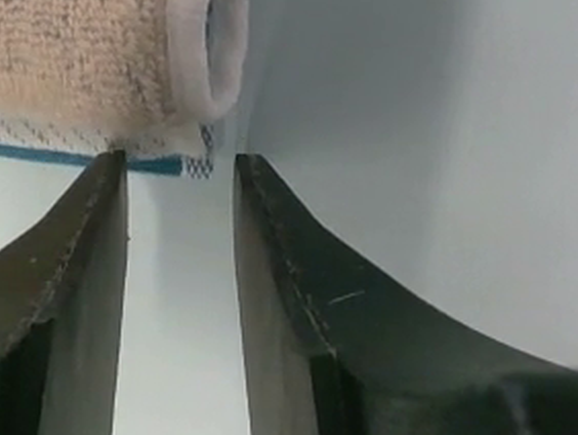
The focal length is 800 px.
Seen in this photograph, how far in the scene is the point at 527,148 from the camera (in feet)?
0.48

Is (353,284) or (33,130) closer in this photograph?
(353,284)

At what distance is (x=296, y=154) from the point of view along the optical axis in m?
0.15

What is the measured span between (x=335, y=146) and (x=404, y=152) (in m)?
0.01

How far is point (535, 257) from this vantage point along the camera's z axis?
0.15 metres

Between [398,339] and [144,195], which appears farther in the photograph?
[144,195]

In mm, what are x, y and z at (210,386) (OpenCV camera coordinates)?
(-18, 36, 172)

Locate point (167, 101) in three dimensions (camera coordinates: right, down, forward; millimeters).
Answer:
(-21, -20, 133)

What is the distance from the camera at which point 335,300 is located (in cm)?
8.3

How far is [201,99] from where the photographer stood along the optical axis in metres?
0.13

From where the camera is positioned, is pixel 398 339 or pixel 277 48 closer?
pixel 398 339

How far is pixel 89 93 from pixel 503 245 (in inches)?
3.14

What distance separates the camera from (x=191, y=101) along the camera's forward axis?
13.3 centimetres

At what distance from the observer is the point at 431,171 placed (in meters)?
0.15

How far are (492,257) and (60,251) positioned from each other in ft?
0.29

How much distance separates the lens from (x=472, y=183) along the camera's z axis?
0.489 feet

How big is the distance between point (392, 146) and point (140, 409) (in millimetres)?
82

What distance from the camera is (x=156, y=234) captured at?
16.2cm

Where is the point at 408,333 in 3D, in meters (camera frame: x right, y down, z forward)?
(0.011, 0.010, 0.076)
